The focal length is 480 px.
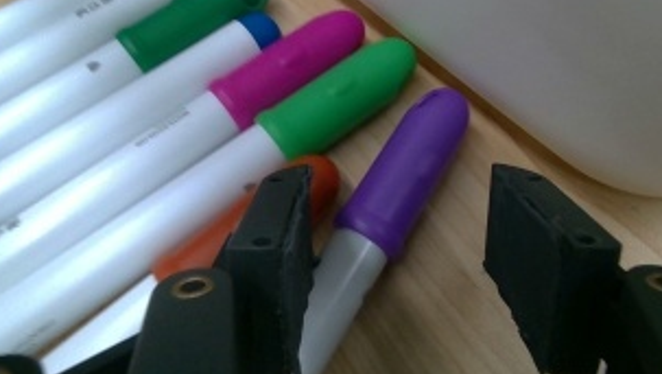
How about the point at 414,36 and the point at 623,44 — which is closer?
the point at 623,44

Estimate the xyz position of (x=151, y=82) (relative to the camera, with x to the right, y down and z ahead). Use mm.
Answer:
(-48, -28, 130)

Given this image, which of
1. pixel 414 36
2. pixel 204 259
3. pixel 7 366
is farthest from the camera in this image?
pixel 414 36

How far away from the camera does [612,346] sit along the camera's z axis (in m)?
0.067

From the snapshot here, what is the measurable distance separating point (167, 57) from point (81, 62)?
22 mm

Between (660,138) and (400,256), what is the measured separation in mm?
62

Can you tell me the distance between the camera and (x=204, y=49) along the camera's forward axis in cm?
13.3

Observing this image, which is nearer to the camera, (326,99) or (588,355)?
(588,355)

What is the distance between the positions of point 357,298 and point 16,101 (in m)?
0.103

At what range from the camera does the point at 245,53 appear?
133mm

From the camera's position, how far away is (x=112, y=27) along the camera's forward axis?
0.139m

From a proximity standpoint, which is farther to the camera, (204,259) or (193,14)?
(193,14)

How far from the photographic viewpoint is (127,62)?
0.435 ft

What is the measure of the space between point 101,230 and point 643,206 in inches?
5.29

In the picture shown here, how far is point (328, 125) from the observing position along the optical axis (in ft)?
0.399

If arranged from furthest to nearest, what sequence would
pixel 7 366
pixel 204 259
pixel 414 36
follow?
pixel 414 36 > pixel 204 259 > pixel 7 366

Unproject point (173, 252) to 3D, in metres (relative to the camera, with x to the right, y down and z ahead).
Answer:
(-0.035, 0.015, 0.109)

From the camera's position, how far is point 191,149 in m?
0.122

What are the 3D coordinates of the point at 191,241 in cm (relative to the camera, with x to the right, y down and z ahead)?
(-3.1, 1.2, 10.9)

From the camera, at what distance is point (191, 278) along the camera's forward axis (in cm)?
6.7

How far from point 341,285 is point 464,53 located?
6.3 centimetres

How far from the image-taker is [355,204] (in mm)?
110

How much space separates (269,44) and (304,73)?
0.016 metres
